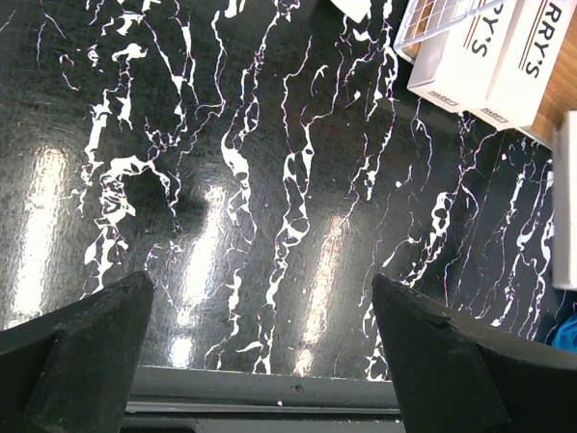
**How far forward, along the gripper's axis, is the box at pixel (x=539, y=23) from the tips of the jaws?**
Approximately 26.0cm.

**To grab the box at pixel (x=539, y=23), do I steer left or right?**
Right.

